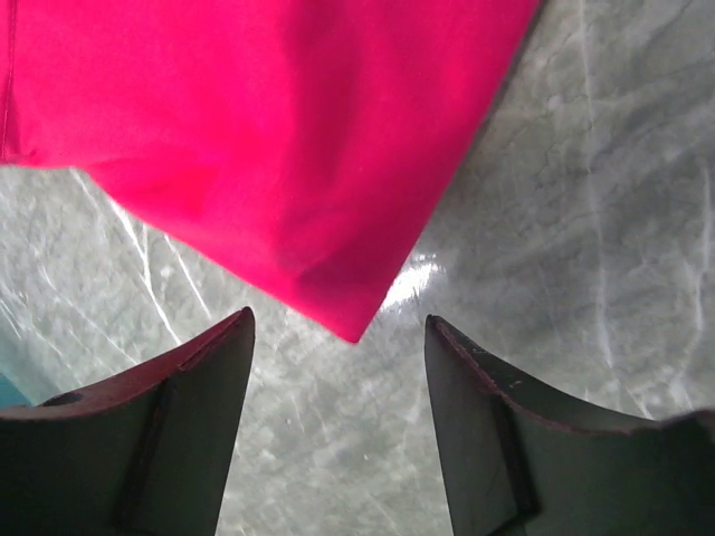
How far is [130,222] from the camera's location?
0.210 meters

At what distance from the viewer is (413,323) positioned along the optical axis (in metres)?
0.181

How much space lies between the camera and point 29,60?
17.1cm

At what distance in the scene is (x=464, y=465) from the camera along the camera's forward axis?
9.6cm

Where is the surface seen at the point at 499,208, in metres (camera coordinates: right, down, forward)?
(0.050, -0.022, 0.151)

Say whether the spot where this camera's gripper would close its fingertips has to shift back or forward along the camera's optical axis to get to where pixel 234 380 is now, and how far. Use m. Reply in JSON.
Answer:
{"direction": "back", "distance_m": 0.023}

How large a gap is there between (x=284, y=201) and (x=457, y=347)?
75 millimetres

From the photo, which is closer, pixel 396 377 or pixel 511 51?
pixel 511 51

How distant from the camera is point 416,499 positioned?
224 mm

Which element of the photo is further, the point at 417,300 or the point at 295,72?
the point at 417,300

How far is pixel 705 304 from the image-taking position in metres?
0.142

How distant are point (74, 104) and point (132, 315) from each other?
113 millimetres

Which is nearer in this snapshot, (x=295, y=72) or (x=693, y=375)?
(x=295, y=72)

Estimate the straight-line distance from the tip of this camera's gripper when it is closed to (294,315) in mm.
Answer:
55

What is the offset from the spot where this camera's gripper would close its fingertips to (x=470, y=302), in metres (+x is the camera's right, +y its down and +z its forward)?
(0.050, -0.006, 0.020)

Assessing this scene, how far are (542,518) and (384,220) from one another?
0.105 m

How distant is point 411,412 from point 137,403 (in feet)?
0.488

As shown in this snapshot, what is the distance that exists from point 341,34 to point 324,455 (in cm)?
19.9

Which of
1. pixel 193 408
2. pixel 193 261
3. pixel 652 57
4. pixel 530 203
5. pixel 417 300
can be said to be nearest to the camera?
pixel 193 408

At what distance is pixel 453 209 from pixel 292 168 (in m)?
0.058

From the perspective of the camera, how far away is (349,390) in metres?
0.208

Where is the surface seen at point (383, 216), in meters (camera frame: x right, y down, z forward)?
(0.010, -0.019, 0.151)

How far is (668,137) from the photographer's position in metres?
0.127

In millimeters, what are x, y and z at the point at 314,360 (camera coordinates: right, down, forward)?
(-20, 42, 207)

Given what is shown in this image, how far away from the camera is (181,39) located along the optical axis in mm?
146

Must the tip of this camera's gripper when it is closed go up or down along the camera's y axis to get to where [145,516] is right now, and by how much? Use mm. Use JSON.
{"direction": "down", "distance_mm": 26}

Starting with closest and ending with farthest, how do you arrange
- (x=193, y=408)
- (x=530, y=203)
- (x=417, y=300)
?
(x=193, y=408)
(x=530, y=203)
(x=417, y=300)
